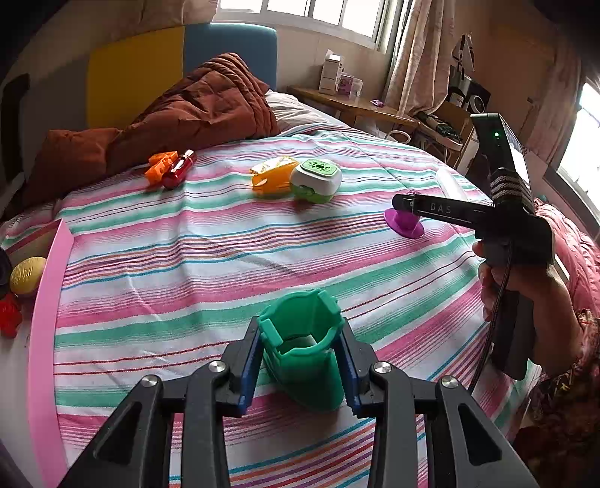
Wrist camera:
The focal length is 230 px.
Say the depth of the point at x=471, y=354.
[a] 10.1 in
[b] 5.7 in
[b] 5.7 in
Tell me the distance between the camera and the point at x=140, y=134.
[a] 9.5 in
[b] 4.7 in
[a] 9.5 in
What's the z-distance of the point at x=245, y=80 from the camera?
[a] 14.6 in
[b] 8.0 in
[a] 14.6 in
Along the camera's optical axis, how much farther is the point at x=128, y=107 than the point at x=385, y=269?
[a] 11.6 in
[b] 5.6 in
[a] 11.6 in
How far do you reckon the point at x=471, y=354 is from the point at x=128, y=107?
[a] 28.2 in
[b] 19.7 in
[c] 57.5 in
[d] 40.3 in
[d] 40.3 in
